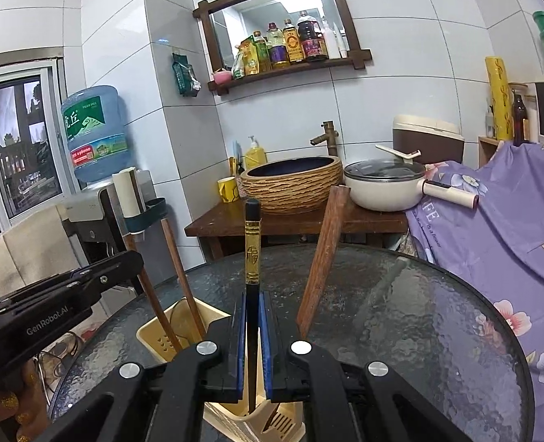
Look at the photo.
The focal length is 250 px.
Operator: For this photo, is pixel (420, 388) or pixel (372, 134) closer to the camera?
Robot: pixel (420, 388)
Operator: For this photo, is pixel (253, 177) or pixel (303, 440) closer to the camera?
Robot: pixel (303, 440)
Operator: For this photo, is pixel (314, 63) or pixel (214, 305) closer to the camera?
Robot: pixel (214, 305)
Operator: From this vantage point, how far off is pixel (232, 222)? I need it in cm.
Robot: 90.8 cm
